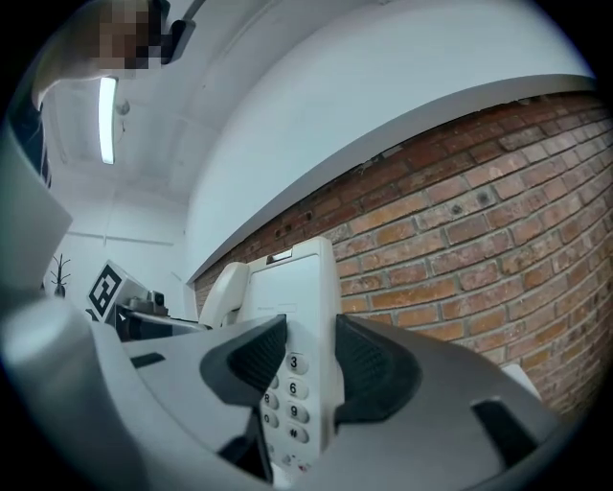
[request] Depth to the point at <300, 123>, please. [cm] Format: JSON
[reply] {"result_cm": 45.0}
[request] Between the point at <321, 175> and the point at <296, 222>, what's closest to the camera? Format: JSON
[reply] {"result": "point at <321, 175>"}
[request] Measure the straight-line distance from the point at <321, 175> to the point at <216, 189>. [cm] Format: JSON
[reply] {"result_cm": 99.8}
[request] Relative to the point at <412, 207>, how far back does the point at <200, 277> sit? [cm] Format: JSON
[reply] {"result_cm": 133.6}
